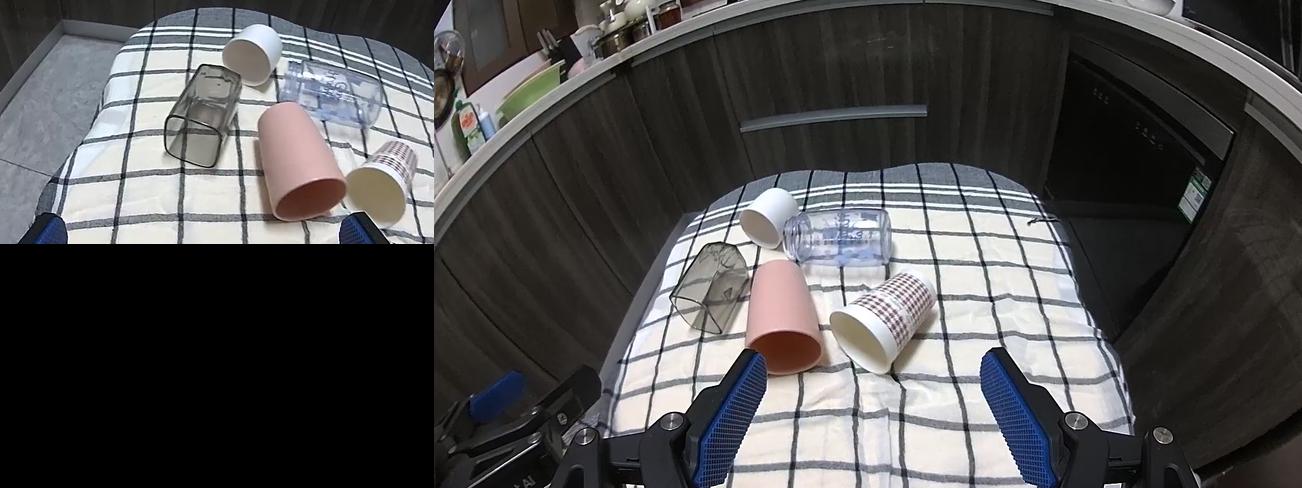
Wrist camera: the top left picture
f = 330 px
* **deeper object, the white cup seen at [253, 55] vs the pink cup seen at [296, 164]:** white cup
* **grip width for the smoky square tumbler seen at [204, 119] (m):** 0.057
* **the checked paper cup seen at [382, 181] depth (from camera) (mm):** 282
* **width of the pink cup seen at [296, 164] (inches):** 2.7
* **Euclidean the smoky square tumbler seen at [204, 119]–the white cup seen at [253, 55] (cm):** 14.1
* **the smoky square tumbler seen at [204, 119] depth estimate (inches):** 12.1
